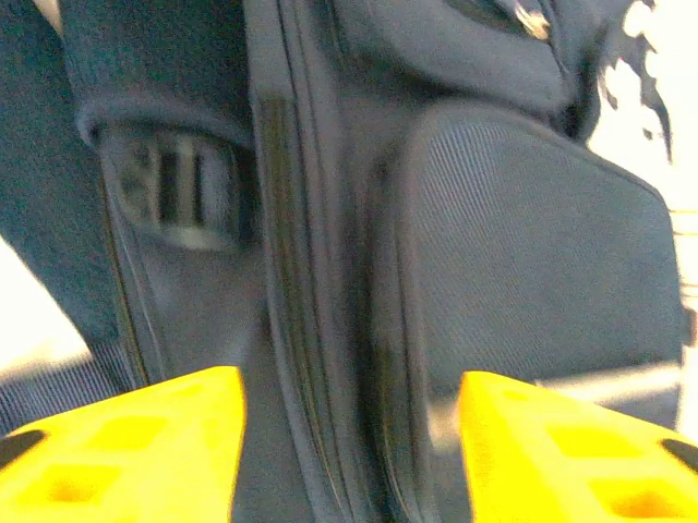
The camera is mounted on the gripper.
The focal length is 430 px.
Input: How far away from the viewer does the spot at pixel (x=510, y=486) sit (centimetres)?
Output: 7.0 cm.
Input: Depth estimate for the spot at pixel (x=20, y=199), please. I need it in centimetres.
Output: It's about 13.8 cm away.
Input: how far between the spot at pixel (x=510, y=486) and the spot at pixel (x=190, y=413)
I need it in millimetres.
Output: Roughly 54 mm.
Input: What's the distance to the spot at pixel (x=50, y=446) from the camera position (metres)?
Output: The spot at pixel (x=50, y=446) sits about 0.061 m away.
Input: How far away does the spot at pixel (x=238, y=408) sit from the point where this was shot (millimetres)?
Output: 95 mm or so.
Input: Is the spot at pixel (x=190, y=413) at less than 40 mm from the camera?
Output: No.
